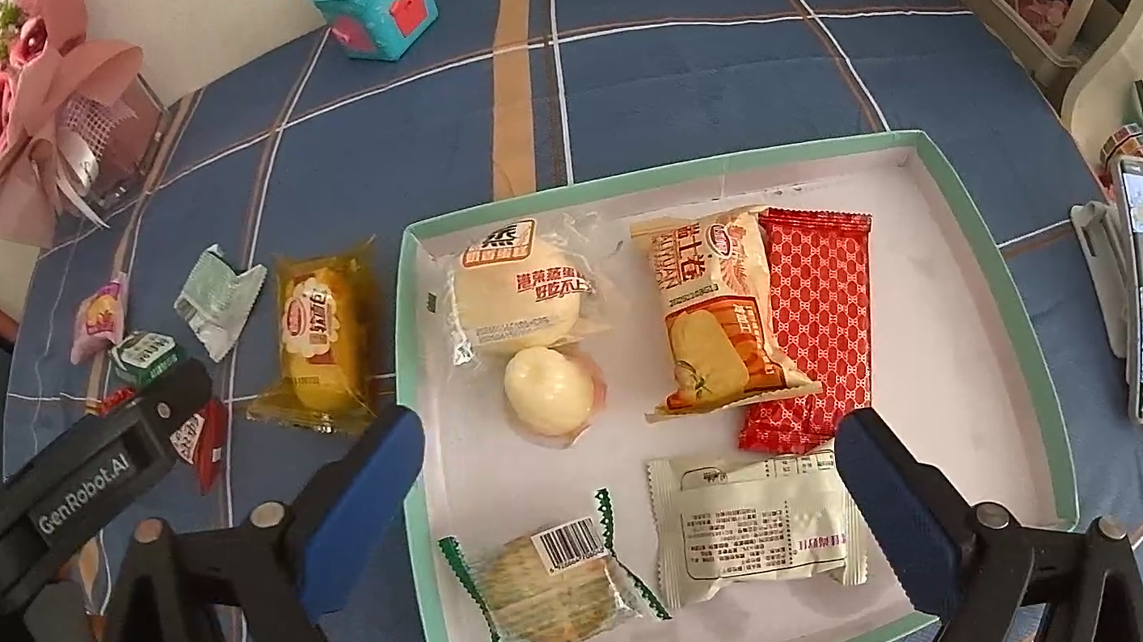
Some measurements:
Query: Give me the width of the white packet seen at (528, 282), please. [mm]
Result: Maybe 67 millimetres.
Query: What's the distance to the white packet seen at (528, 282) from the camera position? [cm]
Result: Estimated at 18.8 centimetres.
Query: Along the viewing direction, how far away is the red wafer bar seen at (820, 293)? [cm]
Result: I'd estimate 22.0 centimetres.
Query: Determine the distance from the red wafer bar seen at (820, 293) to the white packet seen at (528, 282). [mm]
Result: My estimate is 132 millimetres.
